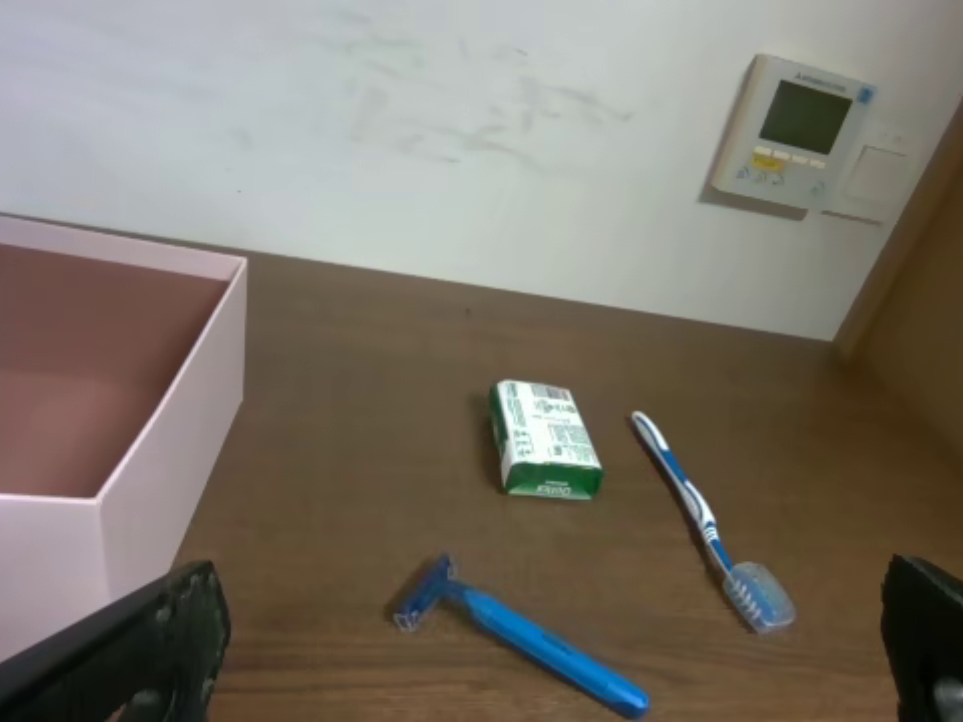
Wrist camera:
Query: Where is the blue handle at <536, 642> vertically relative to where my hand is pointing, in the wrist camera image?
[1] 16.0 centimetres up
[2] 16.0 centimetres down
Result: [2]
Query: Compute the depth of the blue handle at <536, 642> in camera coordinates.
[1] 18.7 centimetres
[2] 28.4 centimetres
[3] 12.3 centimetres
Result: [2]
